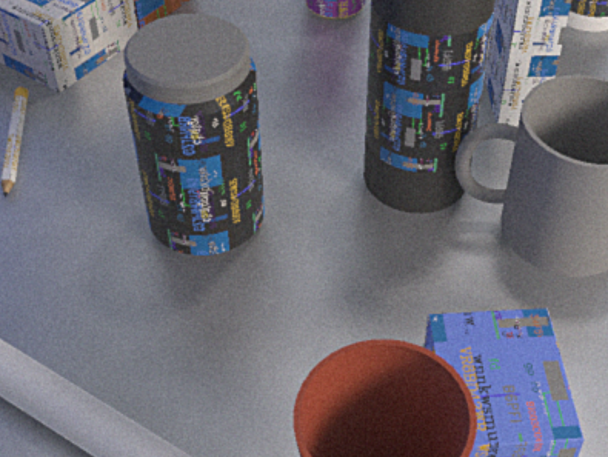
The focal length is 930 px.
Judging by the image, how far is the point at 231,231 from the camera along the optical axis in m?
0.600

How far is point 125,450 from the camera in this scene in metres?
0.498

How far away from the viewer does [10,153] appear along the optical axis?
672 millimetres

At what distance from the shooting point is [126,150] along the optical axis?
686 mm

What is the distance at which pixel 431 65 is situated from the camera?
543mm

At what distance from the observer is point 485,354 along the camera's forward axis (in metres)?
0.525

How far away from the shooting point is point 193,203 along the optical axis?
0.574m

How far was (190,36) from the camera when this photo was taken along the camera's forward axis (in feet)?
1.773

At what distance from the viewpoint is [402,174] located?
0.614m

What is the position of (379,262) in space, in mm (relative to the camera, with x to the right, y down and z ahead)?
(50, 22, 609)
